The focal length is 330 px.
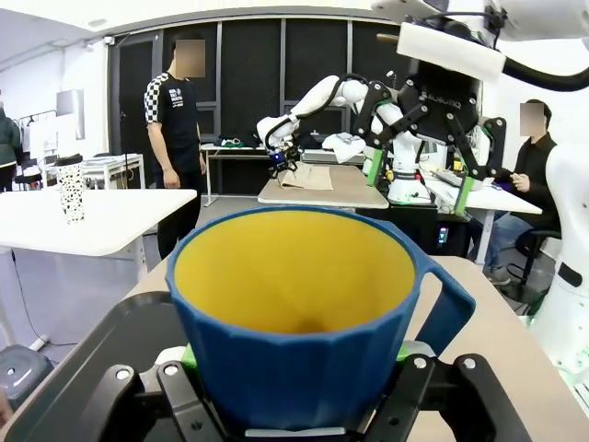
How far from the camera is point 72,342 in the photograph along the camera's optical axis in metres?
1.477

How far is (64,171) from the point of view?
0.719 meters

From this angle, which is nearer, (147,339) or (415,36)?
(415,36)

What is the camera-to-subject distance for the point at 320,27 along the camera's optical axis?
3.880m

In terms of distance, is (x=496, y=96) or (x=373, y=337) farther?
(x=496, y=96)

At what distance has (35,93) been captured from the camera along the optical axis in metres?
4.049

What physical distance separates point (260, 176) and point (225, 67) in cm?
157.2

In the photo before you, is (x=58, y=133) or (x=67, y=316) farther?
(x=58, y=133)

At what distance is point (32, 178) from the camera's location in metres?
2.923

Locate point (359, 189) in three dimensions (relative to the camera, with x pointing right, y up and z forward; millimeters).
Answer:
(348, 203, 1724)

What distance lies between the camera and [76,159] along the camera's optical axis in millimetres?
749

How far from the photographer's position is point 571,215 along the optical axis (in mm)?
431

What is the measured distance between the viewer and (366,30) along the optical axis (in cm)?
387.4

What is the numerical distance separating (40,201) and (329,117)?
12.402 ft

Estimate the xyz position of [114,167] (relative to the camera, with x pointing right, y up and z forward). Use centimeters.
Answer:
(-186.0, 63.1, 309.2)

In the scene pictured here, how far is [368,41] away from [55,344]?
464.0 centimetres

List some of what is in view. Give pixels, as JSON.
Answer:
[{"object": "mug", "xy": [304, 319]}]

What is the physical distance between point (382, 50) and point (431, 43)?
4.538m
